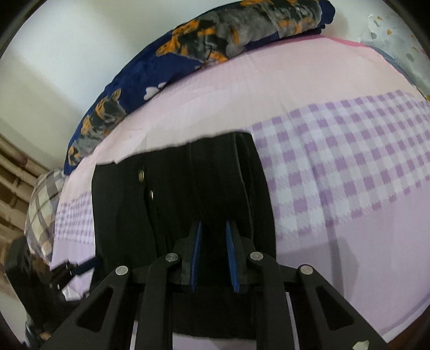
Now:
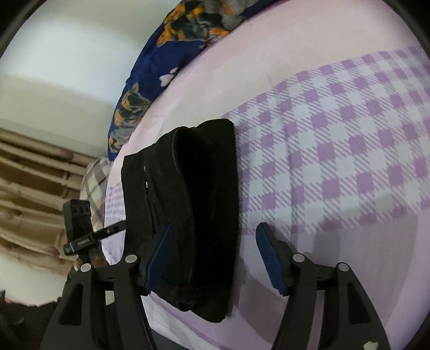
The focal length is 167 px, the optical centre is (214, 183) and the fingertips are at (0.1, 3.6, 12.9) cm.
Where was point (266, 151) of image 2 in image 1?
[289, 164]
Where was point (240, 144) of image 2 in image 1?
[260, 158]
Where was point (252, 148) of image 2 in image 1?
[274, 161]
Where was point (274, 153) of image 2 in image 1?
[298, 166]
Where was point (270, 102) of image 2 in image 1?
[286, 125]
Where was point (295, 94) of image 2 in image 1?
[309, 120]
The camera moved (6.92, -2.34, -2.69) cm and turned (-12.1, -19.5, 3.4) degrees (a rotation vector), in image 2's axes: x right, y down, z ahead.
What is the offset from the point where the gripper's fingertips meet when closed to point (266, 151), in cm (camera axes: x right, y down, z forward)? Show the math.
Same point in image 1: (289, 164)
Lens distortion: small
Corrected for the turn = (289, 164) rotated by (12.1, 19.5, -3.4) degrees = (379, 108)
Disparity in x = 379 − 266 = 113 px
Pixels from centre = 379 − 214 = 165 px
Depth = (focal length × move right − pixels from centre × move ahead) ÷ disparity = (167 × 6.92 − 165 × (-2.69)) ÷ 113 = (1155.64 − (-443.85)) ÷ 113 = 1599.49 ÷ 113 = 14.2 cm
Right of the camera ≈ 4.6 cm
Down from the camera ≈ -2.8 cm
Offset = (right, down, depth) − fingertips = (4.6, -2.8, 14.2) − (0.1, 3.6, 12.9) = (4.5, -6.4, 1.3) cm
Between the fingers? no
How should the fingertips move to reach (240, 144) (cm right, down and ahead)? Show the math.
Same point in image 1: (260, 158)
Lens distortion: small
Corrected for the turn = (260, 158) rotated by (12.1, 19.5, -3.4) degrees = (333, 106)
Disparity in x = 333 − 240 = 93 px
Pixels from centre = 333 − 214 = 119 px
Depth = (focal length × move right − pixels from centre × move ahead) ÷ disparity = (167 × 6.92 − 119 × (-2.69)) ÷ 93 = (1155.64 − (-320.11)) ÷ 93 = 1475.75 ÷ 93 = 15.9 cm
Right of the camera = (x − centre x) × depth ÷ focal length = (240 − 214) × 15.9 ÷ 167 = 2.5 cm
Down from the camera = (y − centre y) × depth ÷ focal length = (144 − 183) × 15.9 ÷ 167 = -3.7 cm
Offset = (right, down, depth) − fingertips = (2.5, -3.7, 15.9) − (0.1, 3.6, 12.9) = (2.4, -7.3, 3.0) cm
Between the fingers? no
